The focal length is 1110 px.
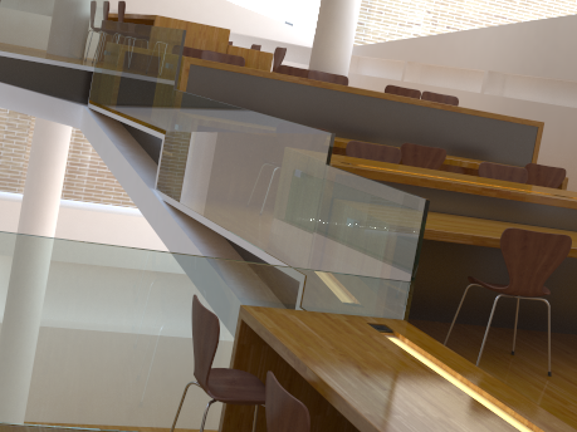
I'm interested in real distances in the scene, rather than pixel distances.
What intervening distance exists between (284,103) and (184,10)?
7.08 meters

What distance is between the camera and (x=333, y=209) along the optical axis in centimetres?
573

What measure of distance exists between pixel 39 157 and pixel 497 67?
543cm

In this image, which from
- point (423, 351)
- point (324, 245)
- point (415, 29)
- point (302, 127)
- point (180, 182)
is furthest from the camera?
point (415, 29)

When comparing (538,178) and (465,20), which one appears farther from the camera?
(465,20)

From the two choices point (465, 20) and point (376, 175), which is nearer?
point (376, 175)

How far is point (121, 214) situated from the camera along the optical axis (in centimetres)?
1570

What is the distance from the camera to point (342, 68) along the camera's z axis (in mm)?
11773

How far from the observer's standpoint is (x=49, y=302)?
457 cm

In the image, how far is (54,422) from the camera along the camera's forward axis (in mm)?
4658

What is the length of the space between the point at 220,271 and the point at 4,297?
857mm

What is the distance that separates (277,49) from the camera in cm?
1244

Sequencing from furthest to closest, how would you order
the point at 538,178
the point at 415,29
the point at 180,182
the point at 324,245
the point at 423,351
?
1. the point at 415,29
2. the point at 538,178
3. the point at 180,182
4. the point at 324,245
5. the point at 423,351

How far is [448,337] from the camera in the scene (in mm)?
5524

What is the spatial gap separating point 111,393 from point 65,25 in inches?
258

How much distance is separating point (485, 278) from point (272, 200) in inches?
51.4

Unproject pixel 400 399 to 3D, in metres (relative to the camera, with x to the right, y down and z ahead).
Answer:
(0.37, 0.60, 3.64)

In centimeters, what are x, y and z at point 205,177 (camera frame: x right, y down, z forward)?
(-55, -26, 755)

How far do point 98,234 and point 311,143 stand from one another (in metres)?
9.91

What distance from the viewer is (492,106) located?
1189cm

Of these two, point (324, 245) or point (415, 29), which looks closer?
point (324, 245)

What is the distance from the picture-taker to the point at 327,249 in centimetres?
574

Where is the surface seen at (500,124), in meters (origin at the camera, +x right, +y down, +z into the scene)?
(1.80, -0.77, 9.34)
